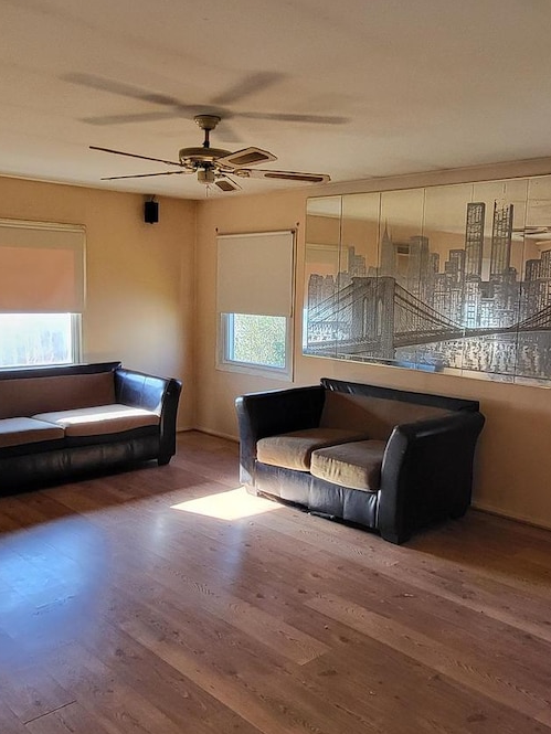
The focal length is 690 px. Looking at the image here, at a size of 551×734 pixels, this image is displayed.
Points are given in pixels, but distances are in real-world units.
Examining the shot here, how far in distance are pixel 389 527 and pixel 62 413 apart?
112 inches

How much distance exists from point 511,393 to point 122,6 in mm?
3403

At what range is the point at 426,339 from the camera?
5.00 meters

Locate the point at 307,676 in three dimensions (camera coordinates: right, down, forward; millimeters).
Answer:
(128, 1235, 2704)

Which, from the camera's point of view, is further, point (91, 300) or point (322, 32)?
point (91, 300)

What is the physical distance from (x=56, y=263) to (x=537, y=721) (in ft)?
16.5

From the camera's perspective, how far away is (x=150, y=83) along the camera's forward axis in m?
2.92

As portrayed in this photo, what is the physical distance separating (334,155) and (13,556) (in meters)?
3.09

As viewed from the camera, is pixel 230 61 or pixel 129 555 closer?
pixel 230 61

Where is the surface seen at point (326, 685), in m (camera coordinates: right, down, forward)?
(0.20, 1.25, 2.64)

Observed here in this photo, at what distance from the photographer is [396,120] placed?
3487 millimetres

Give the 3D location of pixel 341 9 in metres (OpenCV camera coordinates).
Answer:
(0.20, -1.09, 2.13)

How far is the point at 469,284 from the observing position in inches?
185

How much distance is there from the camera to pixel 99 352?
20.9 feet

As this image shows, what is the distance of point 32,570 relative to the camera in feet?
11.9

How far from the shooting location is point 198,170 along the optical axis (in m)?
3.61

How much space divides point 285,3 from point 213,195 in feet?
14.9

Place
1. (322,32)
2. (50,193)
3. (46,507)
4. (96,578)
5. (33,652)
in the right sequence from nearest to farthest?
(322,32)
(33,652)
(96,578)
(46,507)
(50,193)

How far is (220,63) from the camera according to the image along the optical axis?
104 inches

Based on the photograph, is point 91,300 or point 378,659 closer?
point 378,659

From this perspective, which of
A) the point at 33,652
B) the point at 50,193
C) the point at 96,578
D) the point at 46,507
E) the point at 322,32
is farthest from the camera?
the point at 50,193

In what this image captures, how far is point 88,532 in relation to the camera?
4216 millimetres

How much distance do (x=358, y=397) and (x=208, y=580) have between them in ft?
7.23
